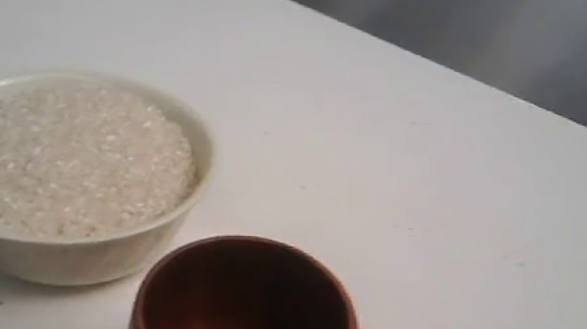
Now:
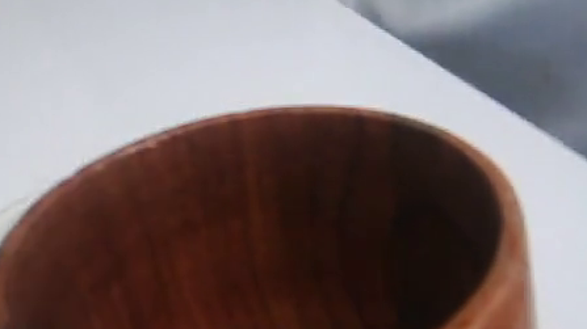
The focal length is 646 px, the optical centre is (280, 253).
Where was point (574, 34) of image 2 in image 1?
out of view
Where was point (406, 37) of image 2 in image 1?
out of view
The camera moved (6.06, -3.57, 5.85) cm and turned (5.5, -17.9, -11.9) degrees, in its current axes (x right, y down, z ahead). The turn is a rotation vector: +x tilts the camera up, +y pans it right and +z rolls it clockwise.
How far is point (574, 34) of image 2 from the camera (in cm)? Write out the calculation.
Same point in image 1: out of view, so can't triangulate
Depth by eye ≈ 63.6 cm
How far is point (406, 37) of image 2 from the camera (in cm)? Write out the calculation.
Same point in image 1: out of view, so can't triangulate
Depth by eye ≈ 80.5 cm
